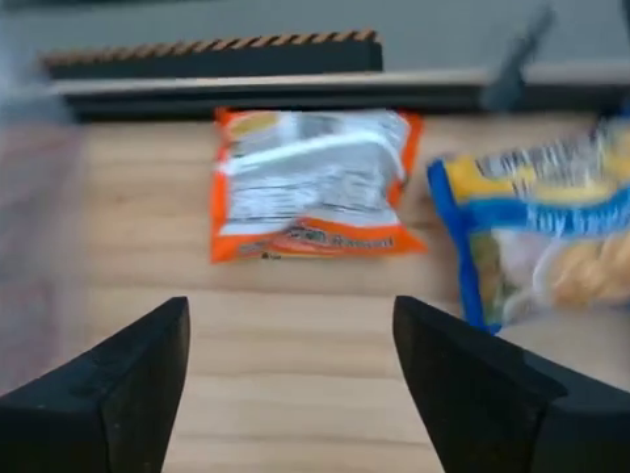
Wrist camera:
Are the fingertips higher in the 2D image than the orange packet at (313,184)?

No.

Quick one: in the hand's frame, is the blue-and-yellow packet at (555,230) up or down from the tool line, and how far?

0.026 meters down.

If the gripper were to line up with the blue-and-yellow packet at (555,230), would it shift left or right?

Right.

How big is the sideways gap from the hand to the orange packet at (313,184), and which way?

0.026 meters right.

